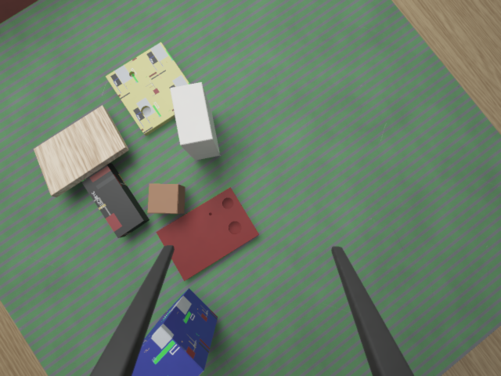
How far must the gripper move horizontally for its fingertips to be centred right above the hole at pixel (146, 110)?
22.9 cm
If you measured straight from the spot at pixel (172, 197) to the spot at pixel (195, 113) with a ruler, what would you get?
11.4 cm
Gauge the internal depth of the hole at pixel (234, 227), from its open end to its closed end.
0.5 cm
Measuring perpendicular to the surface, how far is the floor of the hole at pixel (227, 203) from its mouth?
0.6 cm
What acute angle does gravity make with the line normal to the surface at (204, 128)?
0 degrees
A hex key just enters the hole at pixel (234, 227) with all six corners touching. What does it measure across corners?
1.9 cm
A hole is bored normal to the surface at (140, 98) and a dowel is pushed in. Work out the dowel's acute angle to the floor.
90 degrees
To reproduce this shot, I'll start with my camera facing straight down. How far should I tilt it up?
5 degrees
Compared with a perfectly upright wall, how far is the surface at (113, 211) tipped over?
90 degrees
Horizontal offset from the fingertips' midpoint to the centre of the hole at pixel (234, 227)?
1.9 cm
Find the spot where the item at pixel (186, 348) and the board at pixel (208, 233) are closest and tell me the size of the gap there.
1.2 cm
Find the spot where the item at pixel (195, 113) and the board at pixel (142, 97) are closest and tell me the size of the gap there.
0.8 cm
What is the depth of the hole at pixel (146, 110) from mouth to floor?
0.6 cm
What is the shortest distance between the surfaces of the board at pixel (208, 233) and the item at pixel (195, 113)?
5.1 cm
